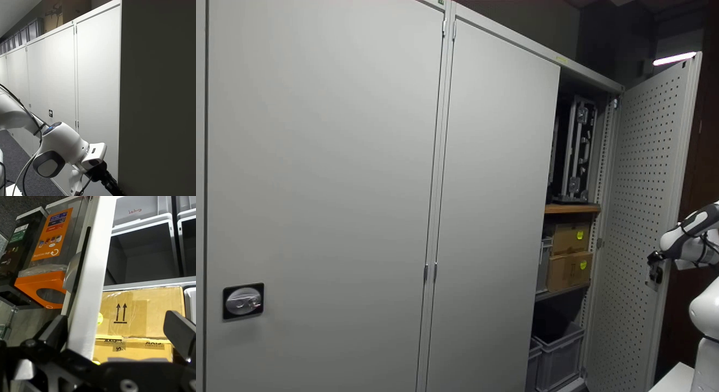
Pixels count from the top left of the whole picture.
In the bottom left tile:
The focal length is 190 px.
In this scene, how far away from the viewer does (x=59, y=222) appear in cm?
112.8

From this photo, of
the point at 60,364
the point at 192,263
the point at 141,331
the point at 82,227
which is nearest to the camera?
the point at 60,364

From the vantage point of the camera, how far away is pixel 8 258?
1158 millimetres

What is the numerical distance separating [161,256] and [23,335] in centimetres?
116.3

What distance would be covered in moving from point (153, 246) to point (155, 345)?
0.971 m

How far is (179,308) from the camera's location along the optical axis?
26.15 inches

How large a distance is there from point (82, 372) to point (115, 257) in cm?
129.4

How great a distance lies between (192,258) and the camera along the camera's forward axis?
1373 mm

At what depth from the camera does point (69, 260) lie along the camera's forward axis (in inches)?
36.51

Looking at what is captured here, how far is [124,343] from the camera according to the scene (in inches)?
28.42

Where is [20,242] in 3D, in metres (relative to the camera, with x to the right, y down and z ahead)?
(-0.519, -0.345, 1.198)

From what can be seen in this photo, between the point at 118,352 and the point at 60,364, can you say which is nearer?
the point at 60,364

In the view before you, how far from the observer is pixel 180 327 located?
0.146m

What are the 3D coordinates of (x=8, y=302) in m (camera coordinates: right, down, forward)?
(-0.625, 0.061, 1.245)

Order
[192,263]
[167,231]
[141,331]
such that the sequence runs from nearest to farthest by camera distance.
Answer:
[141,331], [167,231], [192,263]

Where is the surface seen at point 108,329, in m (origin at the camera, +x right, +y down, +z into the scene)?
(0.039, 0.134, 0.723)

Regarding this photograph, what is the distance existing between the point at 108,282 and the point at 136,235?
0.429m

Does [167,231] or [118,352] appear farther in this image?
[167,231]

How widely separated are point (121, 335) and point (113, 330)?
0.125 feet

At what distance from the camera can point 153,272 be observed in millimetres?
1431

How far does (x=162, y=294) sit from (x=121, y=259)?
0.805 m

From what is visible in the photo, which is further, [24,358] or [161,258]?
[161,258]

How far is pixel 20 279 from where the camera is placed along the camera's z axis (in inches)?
39.11
